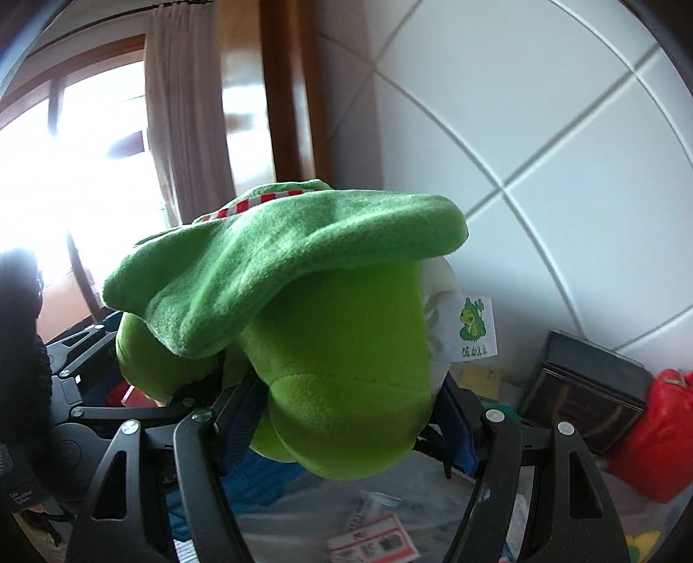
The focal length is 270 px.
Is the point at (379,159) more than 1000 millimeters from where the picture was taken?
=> no
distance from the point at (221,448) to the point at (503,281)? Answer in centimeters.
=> roughly 59.7 centimeters
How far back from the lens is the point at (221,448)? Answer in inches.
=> roughly 2.5 inches
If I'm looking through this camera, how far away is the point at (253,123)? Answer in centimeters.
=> roughly 65.0 centimeters
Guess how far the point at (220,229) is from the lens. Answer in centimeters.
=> roughly 8.8 centimeters
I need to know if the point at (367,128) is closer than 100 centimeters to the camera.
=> yes
